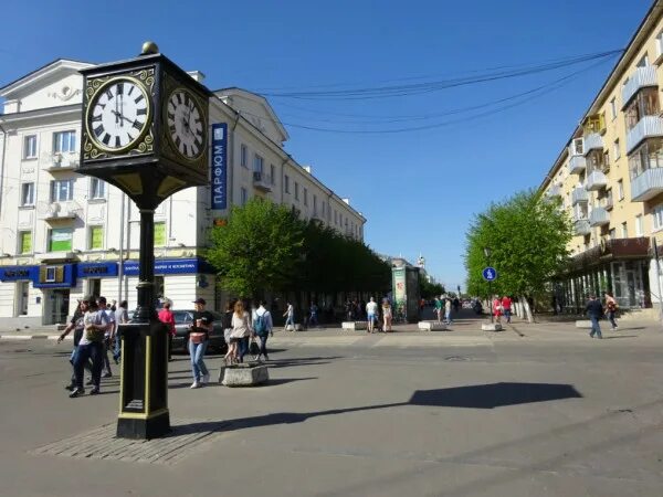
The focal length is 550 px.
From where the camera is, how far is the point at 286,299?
46.5 metres

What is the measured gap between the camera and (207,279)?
115 feet

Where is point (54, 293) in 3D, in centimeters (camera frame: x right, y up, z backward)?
(-1887, -305, -3756)

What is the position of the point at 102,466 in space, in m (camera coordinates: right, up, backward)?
(-2.28, -2.17, -5.48)

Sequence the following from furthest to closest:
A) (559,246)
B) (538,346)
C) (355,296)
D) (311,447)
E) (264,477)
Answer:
1. (355,296)
2. (559,246)
3. (538,346)
4. (311,447)
5. (264,477)

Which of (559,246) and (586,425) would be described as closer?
(586,425)

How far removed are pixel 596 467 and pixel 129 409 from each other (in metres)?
5.05

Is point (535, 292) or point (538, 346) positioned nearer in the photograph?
point (538, 346)

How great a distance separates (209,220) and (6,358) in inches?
729

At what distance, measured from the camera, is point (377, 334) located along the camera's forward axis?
27.0 meters

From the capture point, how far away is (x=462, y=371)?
1234cm

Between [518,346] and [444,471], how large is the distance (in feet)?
48.9

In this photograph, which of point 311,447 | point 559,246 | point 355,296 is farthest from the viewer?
point 355,296

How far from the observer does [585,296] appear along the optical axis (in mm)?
48562

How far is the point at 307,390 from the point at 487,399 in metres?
3.21

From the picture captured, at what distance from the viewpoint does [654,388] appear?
9.71 meters

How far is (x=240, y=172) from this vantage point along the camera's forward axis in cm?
3909

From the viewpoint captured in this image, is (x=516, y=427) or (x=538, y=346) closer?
(x=516, y=427)

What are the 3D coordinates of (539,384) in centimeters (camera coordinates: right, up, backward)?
(387, -254, -1025)

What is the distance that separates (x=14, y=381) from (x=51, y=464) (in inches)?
309

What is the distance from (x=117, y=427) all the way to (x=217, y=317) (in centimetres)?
1419

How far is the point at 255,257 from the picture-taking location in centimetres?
3238

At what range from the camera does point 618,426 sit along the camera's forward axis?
6.87m
